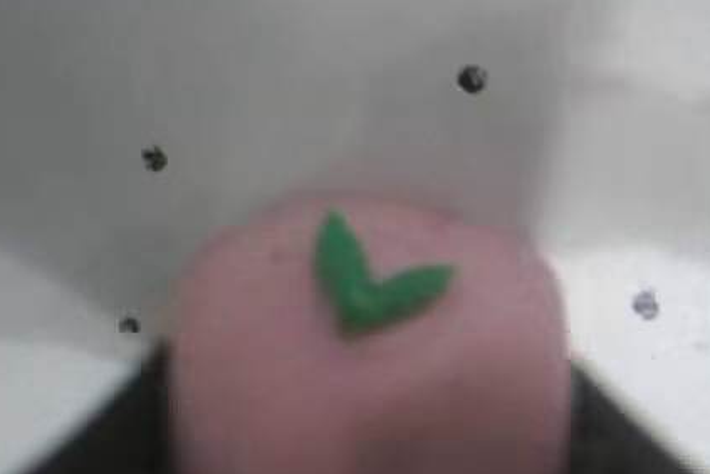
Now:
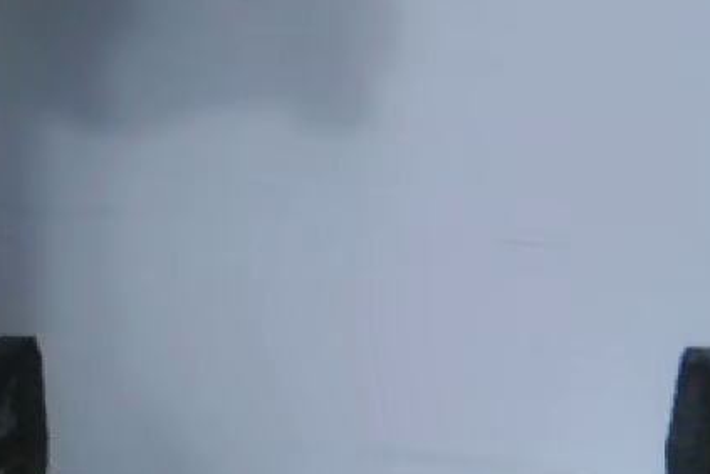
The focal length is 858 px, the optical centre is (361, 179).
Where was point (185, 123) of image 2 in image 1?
out of view
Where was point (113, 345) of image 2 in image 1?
out of view
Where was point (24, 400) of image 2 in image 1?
on the gripper
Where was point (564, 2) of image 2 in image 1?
out of view
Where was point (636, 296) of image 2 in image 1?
out of view
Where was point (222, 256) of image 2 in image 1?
out of view
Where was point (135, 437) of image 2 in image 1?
out of view
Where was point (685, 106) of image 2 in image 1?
out of view
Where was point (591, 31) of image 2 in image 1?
out of view
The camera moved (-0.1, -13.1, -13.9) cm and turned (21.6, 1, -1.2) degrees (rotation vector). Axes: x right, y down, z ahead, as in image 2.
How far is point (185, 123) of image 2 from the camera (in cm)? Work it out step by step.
In image 1: out of view, so can't triangulate
Depth ~ 30.3 cm
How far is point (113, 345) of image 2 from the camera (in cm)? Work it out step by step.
In image 1: out of view, so can't triangulate
Depth ~ 29.6 cm
